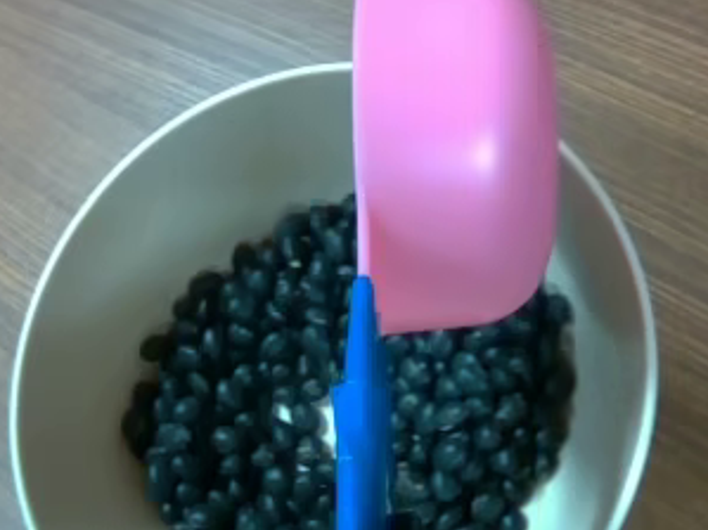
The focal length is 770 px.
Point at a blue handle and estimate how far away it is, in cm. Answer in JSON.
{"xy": [363, 393], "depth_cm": 9.6}
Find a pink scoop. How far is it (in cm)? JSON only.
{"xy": [458, 133], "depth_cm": 12.9}
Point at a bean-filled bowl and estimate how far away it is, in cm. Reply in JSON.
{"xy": [174, 460], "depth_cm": 23.1}
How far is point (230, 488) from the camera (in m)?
0.235
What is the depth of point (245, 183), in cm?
24.9
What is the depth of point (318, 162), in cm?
24.6
